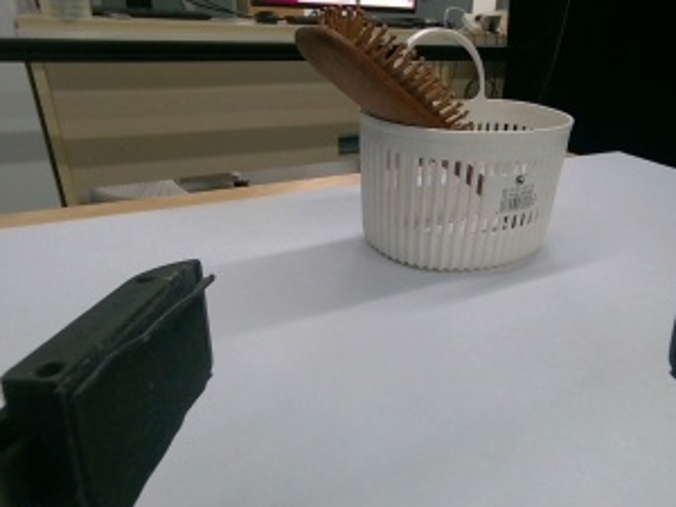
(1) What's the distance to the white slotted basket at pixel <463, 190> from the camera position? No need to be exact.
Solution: The white slotted basket at pixel <463, 190> sits 12 inches from the camera.
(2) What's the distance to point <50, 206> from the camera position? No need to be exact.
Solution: Point <50, 206> sits 53 inches from the camera.
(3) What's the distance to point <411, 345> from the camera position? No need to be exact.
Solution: Point <411, 345> sits 11 inches from the camera.
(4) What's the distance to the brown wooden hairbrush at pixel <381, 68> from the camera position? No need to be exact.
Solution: The brown wooden hairbrush at pixel <381, 68> sits 11 inches from the camera.
